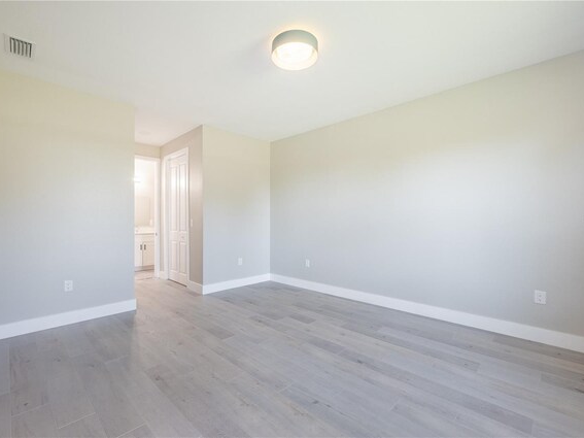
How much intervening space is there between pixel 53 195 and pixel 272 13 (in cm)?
293

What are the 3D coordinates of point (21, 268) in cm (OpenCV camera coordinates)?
(-277, 51, 283)

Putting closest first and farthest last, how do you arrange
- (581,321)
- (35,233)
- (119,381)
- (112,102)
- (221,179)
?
(119,381) < (581,321) < (35,233) < (112,102) < (221,179)

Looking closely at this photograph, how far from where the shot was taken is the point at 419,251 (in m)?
3.43

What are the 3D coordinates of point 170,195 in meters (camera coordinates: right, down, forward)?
(-2.34, -0.46, 5.33)

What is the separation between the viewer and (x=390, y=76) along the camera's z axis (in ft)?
9.48

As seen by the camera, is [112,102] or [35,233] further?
[112,102]

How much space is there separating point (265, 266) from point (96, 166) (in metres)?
3.10

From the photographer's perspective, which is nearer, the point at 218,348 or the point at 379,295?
the point at 218,348

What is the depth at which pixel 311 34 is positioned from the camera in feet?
7.26

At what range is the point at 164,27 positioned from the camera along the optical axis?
215 centimetres

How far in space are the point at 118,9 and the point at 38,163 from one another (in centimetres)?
197

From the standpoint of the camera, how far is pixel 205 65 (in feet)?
8.77

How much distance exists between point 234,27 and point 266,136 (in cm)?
291

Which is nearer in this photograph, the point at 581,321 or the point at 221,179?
the point at 581,321

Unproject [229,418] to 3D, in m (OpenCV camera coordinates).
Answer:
(-0.38, 1.20, 1.66)

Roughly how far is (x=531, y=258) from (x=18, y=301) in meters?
5.13

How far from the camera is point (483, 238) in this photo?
2.95m

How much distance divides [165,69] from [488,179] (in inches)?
138

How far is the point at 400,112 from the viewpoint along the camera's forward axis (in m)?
3.60

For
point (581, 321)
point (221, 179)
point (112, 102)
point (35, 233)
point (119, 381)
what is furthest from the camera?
point (221, 179)

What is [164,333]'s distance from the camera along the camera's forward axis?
287 cm

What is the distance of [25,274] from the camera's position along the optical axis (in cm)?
284
